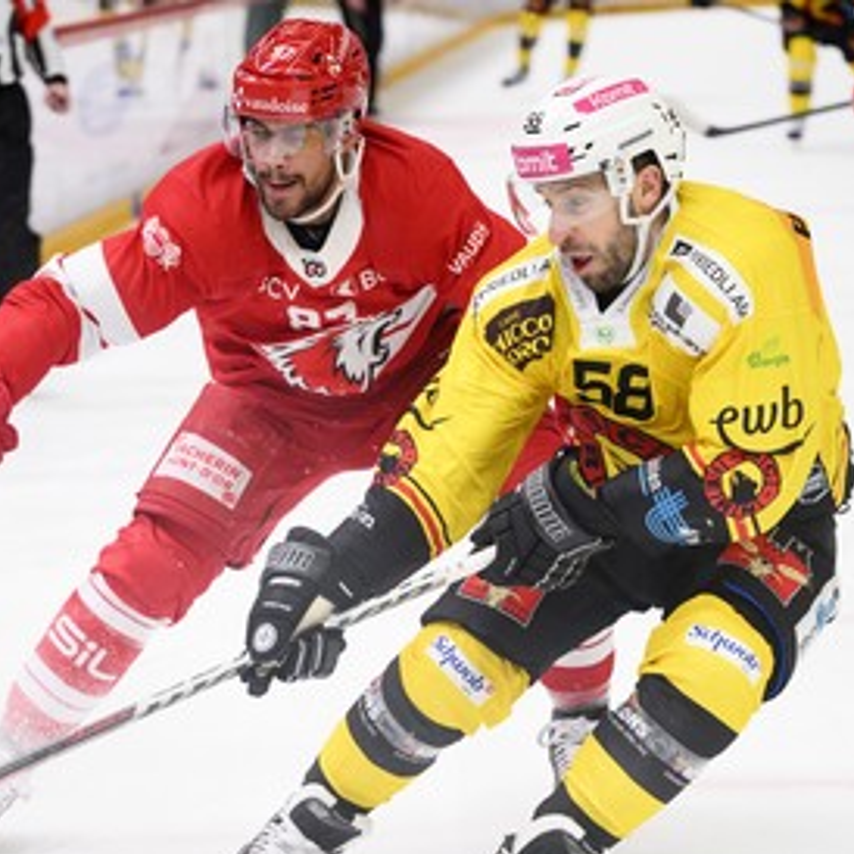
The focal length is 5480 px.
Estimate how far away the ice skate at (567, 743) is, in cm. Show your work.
Edges: (605, 705), (552, 781)
Actual size ≈ 12.5 cm
Apparent size = √((605 - 552)² + (781 - 705)²) = 93 px
Distance = focal length · actual size / apparent size = 5480 · 12.5 / 93 = 736.6 cm
